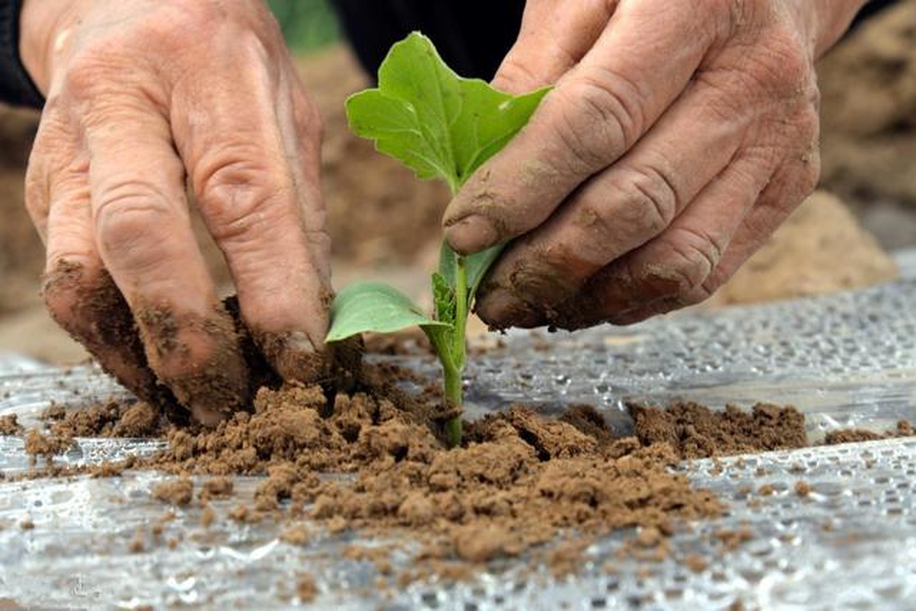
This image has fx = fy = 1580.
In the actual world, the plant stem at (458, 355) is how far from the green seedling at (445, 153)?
~5.4 centimeters

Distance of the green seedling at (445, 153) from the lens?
~41.5 centimeters

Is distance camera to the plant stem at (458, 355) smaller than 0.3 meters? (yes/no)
no

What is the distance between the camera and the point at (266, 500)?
~37.6 centimeters

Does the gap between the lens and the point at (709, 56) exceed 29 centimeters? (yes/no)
yes

